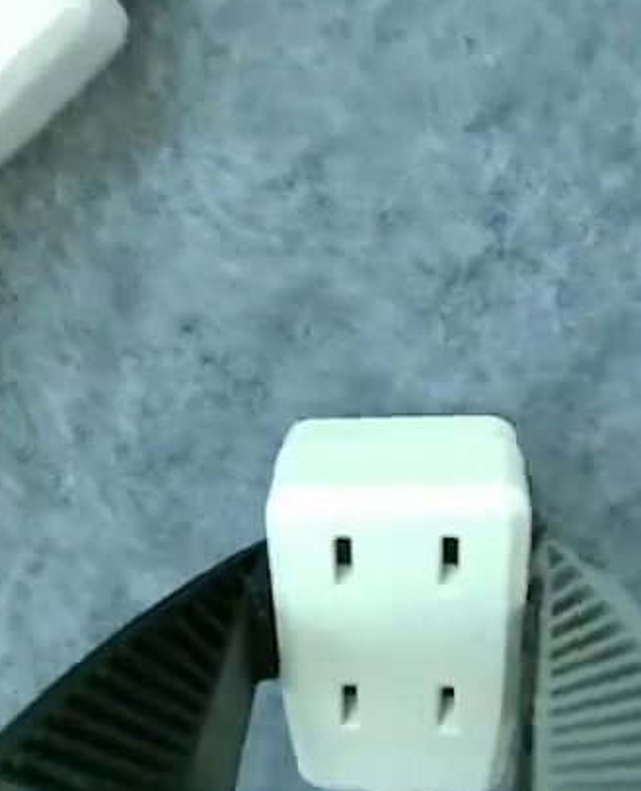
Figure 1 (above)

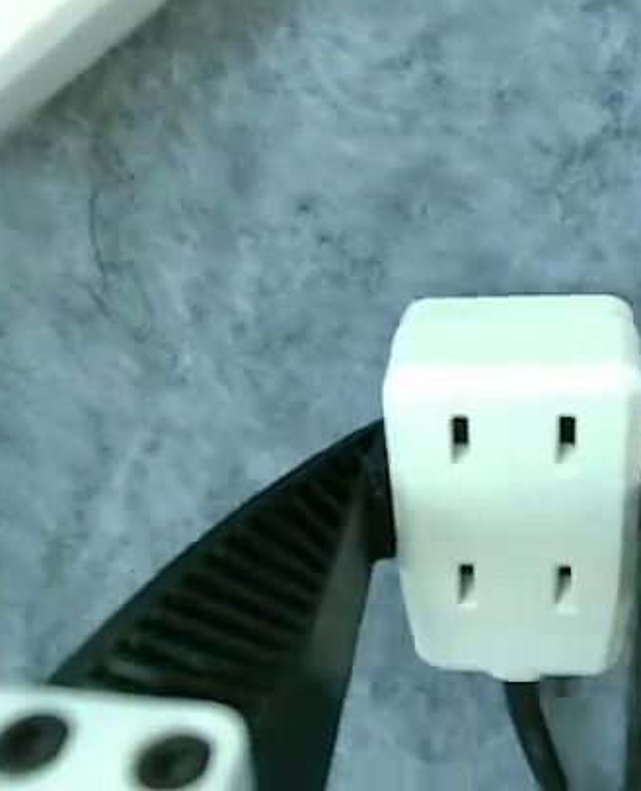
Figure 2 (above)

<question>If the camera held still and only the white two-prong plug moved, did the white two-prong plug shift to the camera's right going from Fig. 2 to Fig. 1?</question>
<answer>no</answer>
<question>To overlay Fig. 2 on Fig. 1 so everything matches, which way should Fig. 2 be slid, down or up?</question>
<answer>down</answer>
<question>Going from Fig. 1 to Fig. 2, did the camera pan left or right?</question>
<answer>left</answer>
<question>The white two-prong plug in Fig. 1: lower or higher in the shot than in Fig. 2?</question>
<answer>lower</answer>
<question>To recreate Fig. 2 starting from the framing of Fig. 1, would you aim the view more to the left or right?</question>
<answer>left</answer>
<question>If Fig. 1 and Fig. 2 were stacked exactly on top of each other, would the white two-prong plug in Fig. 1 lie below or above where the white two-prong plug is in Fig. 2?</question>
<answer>below</answer>
